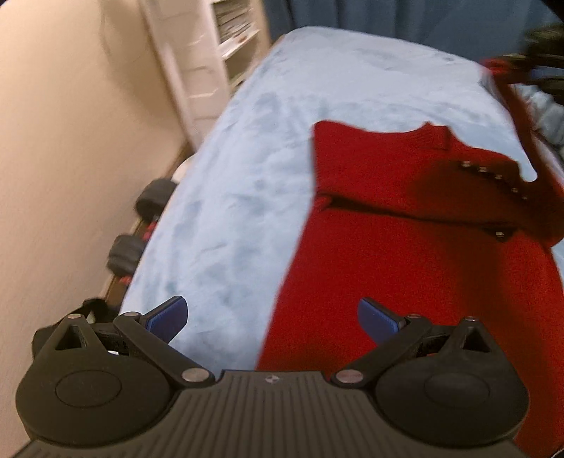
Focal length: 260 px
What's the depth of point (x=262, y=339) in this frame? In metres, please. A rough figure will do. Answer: 0.26 m
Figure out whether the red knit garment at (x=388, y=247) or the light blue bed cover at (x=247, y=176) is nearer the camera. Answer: the red knit garment
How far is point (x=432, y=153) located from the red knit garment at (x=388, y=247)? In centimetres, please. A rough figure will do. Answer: 22 cm
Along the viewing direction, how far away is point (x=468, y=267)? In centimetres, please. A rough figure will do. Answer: 28 cm
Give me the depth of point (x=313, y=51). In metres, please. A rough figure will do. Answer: 0.73 m
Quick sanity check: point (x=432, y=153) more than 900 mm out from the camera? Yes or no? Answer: no
